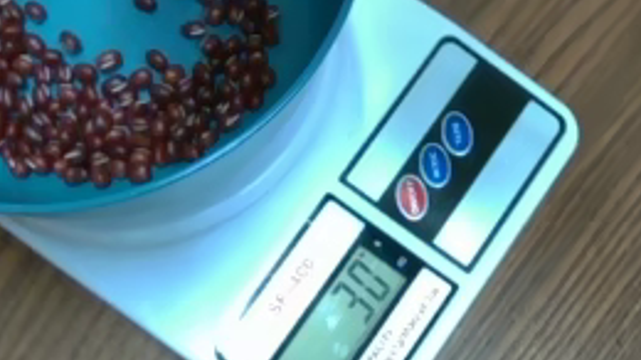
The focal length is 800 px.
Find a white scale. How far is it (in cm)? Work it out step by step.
Position in the image: (306, 260)
Endpoints: (173, 348), (422, 4)
Size in pixels = sqrt((422 - 173)^2 + (348 - 4)^2) = 425 px
Actual size ≈ 15.0 cm
Distance = focal length * actual size / size in pixels = 800 * 15.0 / 425 = 28.2 cm
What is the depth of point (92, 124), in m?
0.254
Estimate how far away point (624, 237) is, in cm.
29.7
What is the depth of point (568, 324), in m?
0.291
